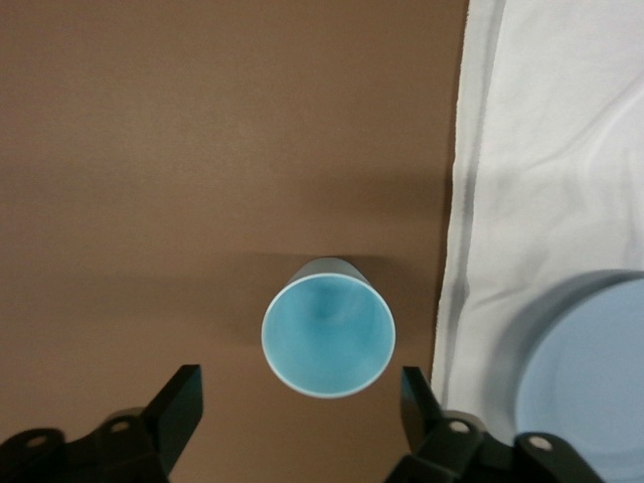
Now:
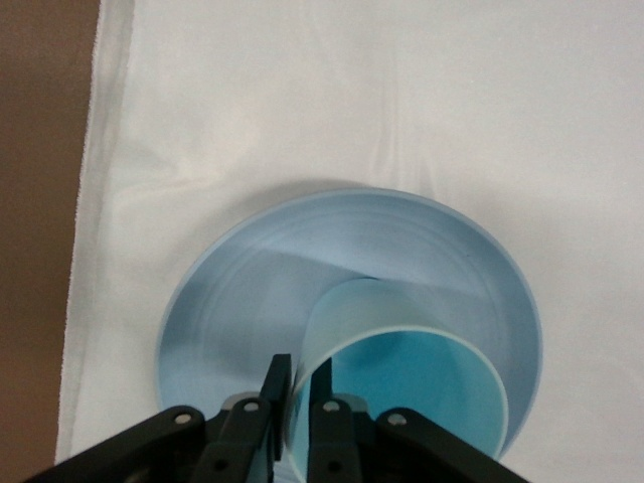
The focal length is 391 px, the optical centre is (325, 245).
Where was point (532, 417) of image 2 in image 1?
out of view
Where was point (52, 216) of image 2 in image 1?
[423, 326]
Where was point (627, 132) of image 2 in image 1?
out of view
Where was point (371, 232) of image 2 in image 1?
[627, 296]
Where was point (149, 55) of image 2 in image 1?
[477, 221]
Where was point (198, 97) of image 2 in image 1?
[507, 238]
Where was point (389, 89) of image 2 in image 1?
[624, 205]
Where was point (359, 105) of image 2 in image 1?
[606, 219]
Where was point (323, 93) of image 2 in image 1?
[582, 218]
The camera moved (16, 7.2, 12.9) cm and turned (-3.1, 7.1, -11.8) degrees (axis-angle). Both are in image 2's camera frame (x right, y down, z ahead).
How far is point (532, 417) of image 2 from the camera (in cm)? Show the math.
Same point in image 1: out of view, so can't triangulate
Depth ~ 24.6 cm
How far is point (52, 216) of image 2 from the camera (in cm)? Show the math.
Same point in image 1: (423, 326)
Lens distortion: small
With the camera's turn undone = (423, 326) rotated by (3.1, -7.1, 11.8) degrees = (357, 316)
Shift in x = 357 - 52 = 305 px
Pixels from centre = 357 - 325 = 32 px
Depth = (focal length * move right - pixels from centre * move ahead) / shift = (391 * 16 - 32 * 12.9) / 305 = (6256 - 412.8) / 305 = 5843.2 / 305 = 19.2 cm
